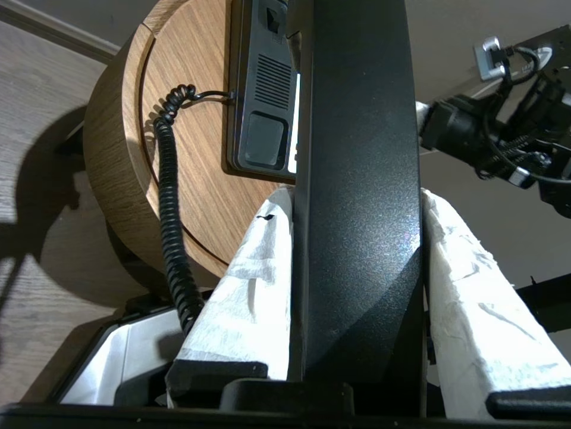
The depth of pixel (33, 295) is 83.4 centimetres.
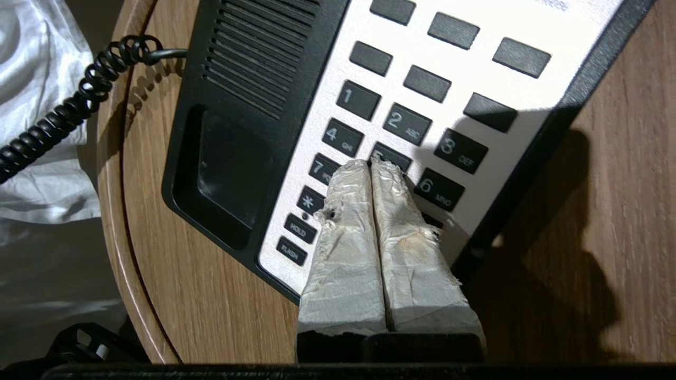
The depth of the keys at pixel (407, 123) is 11.1 centimetres.
